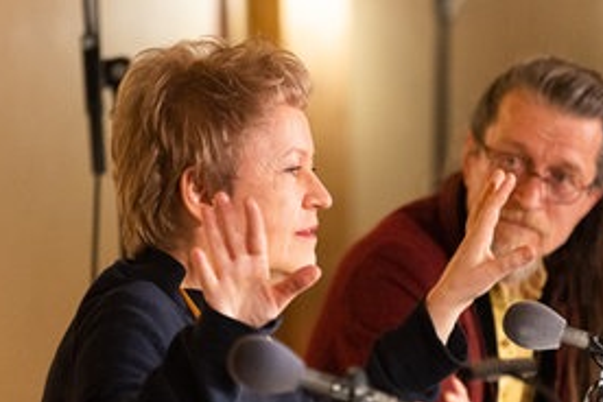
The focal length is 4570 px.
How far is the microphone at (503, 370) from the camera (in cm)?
434.4
